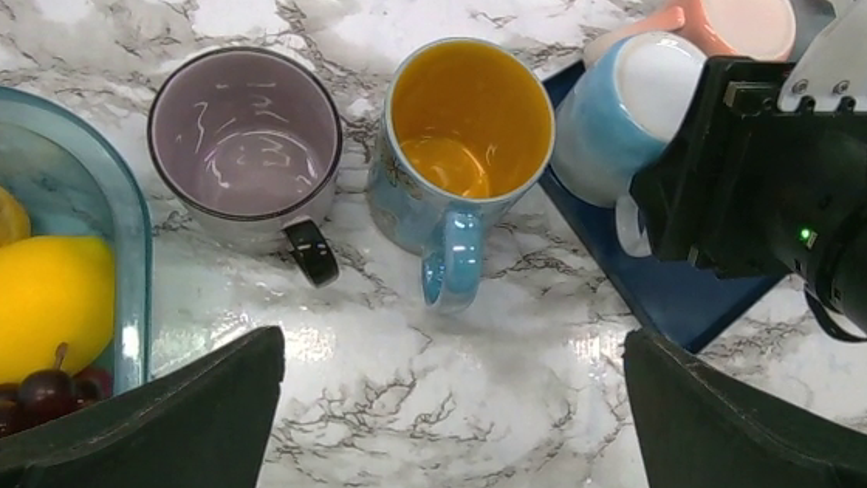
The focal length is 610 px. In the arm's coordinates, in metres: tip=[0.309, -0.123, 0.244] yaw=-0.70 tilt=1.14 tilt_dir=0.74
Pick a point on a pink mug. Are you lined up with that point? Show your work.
Pink mug: pixel (733, 11)
Spot straight below the gripper: (366, 391)
Offset right in the image ≈ 0.207 m
Offset up in the image ≈ 0.231 m
Image right, in the arm's axes = (cos(yaw), sin(yaw)) = (cos(-0.70), sin(-0.70)) = (0.765, -0.644)
Image up, in the arm's axes = (-sin(yaw), cos(yaw)) = (0.644, 0.765)
Move = offset right × image right + offset up × image up = 0.207 × (0.765, -0.644) + 0.231 × (0.644, 0.765) = (0.307, 0.043) m
New position = tip + move = (0.309, -0.123) + (0.307, 0.043) = (0.616, -0.080) m
Distance to move = √(0.307² + 0.043²) = 0.310 m
Lined up (within 0.02 m)? 0.310 ≥ 0.02, so no
